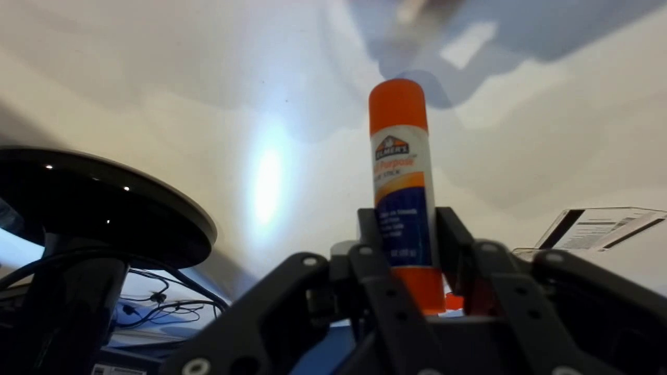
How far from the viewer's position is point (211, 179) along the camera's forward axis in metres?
0.290

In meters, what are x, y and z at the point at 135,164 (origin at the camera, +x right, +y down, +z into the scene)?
(-0.144, -0.018, 0.276)

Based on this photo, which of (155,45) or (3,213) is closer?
(155,45)

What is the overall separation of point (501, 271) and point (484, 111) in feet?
0.461

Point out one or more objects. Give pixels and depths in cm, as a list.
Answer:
- glue stick (400, 195): 15.5 cm

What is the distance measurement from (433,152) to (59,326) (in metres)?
0.298

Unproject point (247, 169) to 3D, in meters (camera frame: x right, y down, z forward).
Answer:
(-0.064, -0.015, 0.278)

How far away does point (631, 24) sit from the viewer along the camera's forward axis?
0.576 ft

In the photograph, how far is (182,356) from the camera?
3.28 inches

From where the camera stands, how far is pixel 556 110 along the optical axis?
22.3 cm

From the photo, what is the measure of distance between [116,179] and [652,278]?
555mm

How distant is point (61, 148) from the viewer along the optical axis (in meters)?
0.261

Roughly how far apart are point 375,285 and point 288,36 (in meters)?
0.136

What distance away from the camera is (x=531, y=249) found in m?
0.383

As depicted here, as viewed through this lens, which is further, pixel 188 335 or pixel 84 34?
pixel 188 335

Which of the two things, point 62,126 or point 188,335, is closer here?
point 62,126

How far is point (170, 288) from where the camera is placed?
19.35 inches

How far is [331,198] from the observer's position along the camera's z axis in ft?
1.019
